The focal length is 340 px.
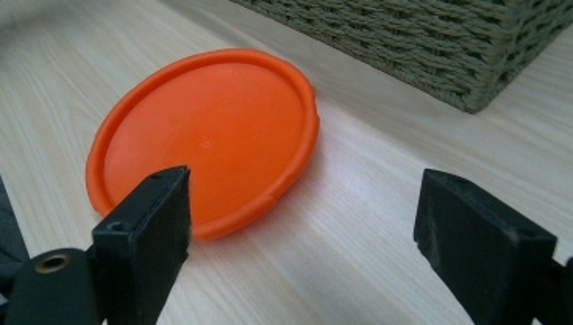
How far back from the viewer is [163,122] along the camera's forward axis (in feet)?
0.765

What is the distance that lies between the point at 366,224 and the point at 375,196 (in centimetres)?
1.7

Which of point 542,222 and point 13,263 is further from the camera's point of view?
point 13,263

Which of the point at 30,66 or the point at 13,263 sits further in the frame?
the point at 30,66

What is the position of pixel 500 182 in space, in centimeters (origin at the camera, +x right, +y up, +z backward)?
(10.9, -1.0, -17.8)

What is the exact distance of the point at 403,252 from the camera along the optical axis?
16.6 cm

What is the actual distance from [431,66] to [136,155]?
7.51 inches

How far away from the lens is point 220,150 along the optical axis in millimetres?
215

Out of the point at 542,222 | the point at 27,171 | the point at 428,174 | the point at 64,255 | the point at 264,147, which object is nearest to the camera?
the point at 64,255

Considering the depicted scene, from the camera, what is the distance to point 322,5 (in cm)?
24.1

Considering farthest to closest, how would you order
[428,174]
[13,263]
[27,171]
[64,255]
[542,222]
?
1. [13,263]
2. [27,171]
3. [542,222]
4. [428,174]
5. [64,255]

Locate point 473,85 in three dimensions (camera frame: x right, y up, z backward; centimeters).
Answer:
(10.1, 4.2, -18.8)

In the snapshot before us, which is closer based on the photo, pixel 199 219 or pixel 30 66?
pixel 199 219

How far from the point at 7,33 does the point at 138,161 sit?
0.339 meters

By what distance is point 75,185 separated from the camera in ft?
0.755

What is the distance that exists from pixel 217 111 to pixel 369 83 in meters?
0.105

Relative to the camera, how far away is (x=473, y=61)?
0.591ft

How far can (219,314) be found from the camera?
6.47 inches

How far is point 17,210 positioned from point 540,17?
1.120 ft

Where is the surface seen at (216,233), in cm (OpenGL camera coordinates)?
(-3.5, -3.5, -16.5)

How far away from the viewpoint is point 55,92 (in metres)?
0.300

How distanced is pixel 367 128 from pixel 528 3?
9.5cm

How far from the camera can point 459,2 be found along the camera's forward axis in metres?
0.167
